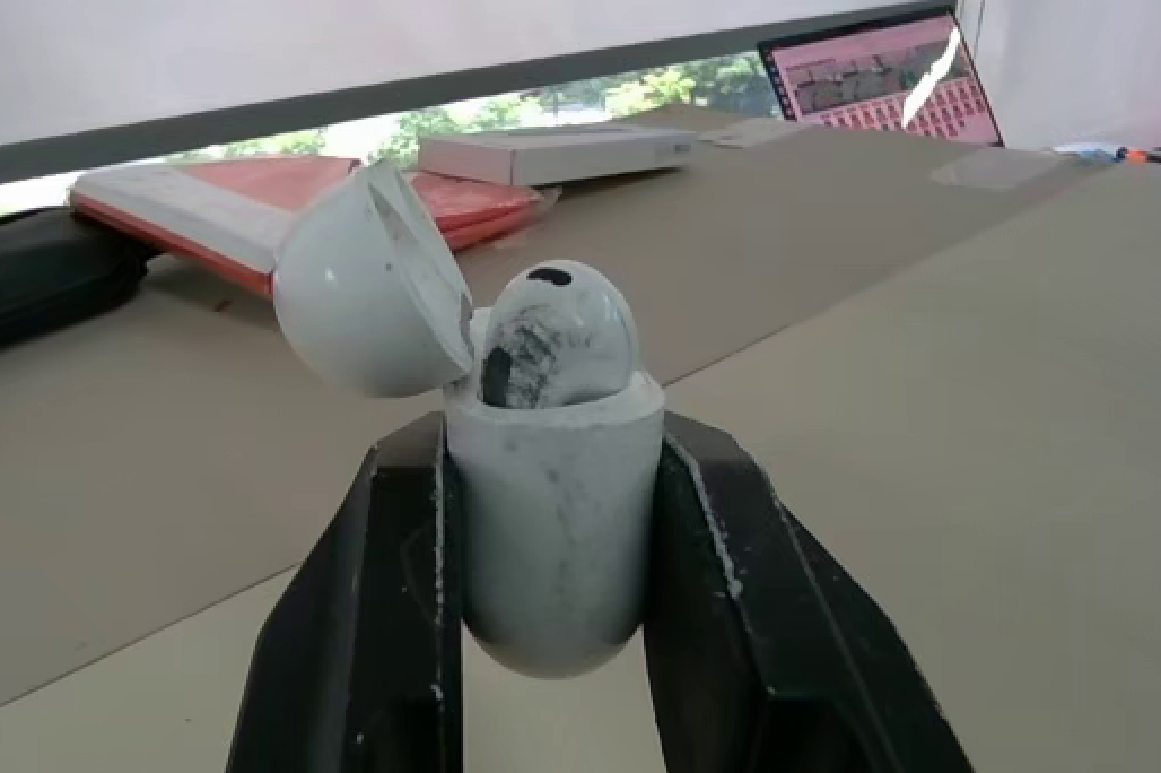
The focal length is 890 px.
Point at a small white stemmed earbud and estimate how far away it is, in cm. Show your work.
Position in the image: (559, 349)
Endpoints: (486, 334), (635, 334)
Size in the image = 635 − 486 = 149 px
True size ≈ 1.4 cm
Distance from the camera = focal length × true size / size in the image = 890 × 1.4 / 149 = 8.4 cm
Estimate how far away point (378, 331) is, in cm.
7.7
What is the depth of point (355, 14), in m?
0.775
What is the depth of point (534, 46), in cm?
86.9
